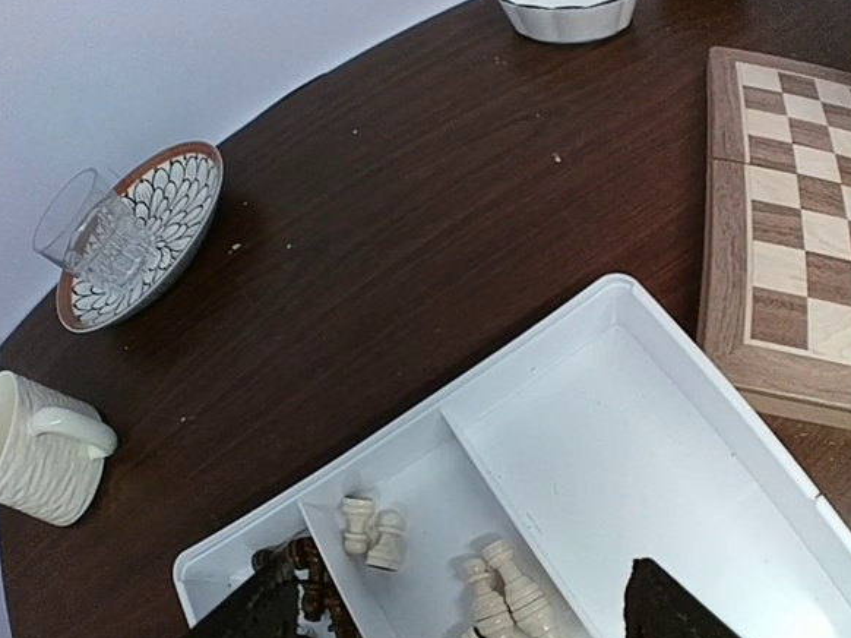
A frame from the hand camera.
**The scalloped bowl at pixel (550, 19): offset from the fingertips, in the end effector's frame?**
Right 7.4 centimetres / up 18.3 centimetres / forward 37.1 centimetres.

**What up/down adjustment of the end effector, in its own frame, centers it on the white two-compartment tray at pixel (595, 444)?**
Down 5.2 centimetres.

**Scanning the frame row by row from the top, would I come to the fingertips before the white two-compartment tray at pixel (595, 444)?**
No.

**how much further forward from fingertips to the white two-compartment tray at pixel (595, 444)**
11.8 centimetres.

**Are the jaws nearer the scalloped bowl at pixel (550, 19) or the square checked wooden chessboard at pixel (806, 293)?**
The square checked wooden chessboard.

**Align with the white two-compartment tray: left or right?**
Right.

